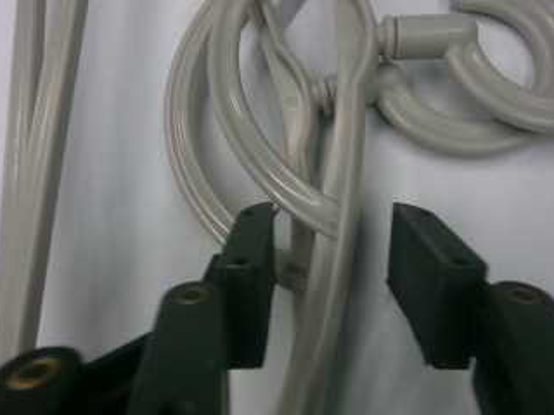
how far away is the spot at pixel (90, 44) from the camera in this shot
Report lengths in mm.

166mm.

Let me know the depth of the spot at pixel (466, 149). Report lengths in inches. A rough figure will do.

4in.

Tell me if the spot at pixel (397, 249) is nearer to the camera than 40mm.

No.

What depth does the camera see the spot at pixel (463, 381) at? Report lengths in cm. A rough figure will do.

10cm.

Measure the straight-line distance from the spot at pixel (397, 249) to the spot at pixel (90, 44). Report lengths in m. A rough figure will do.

0.16m.

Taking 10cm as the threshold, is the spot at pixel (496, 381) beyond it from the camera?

No.

